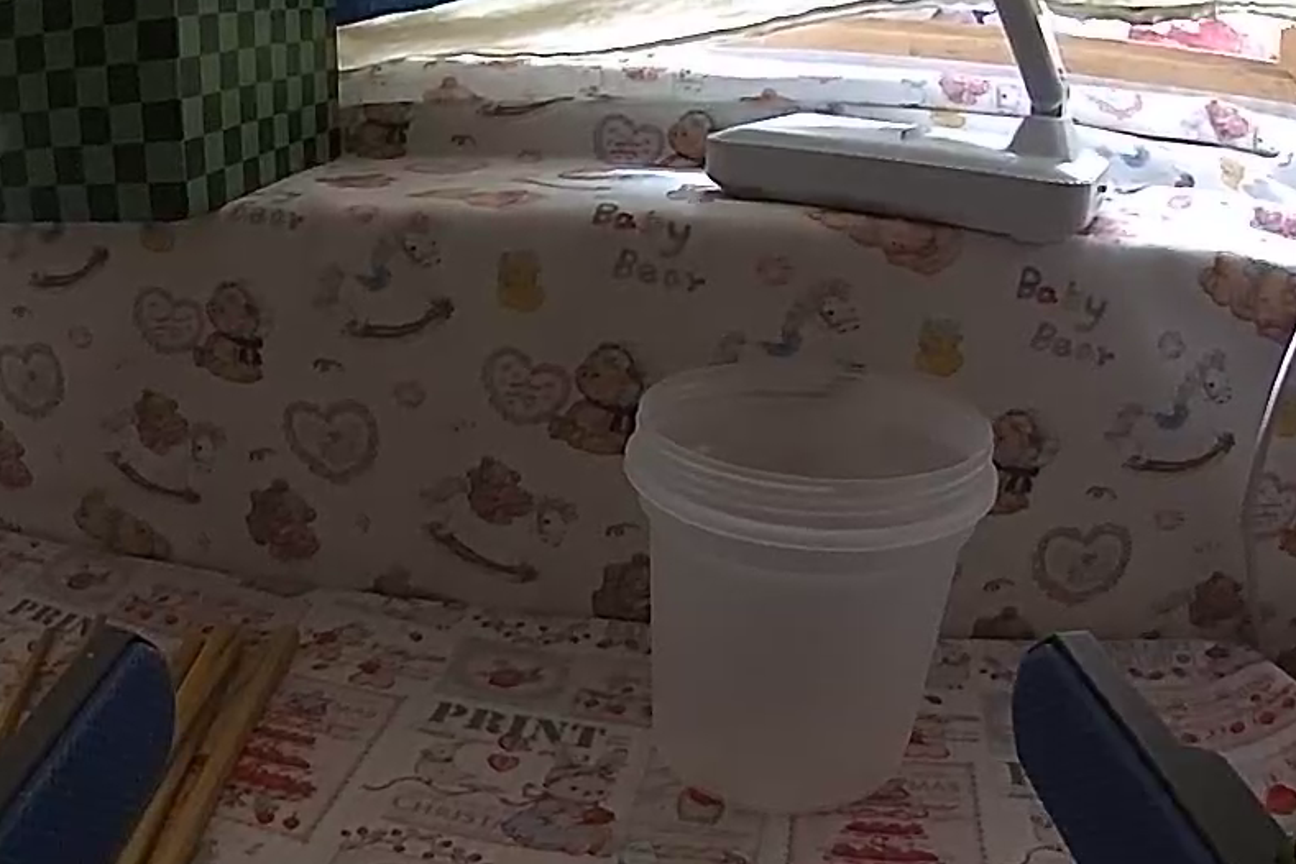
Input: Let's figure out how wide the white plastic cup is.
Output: Approx. 0.076 metres.
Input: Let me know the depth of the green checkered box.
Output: Approx. 0.288 metres.
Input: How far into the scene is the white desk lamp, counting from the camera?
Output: Approx. 0.280 metres.
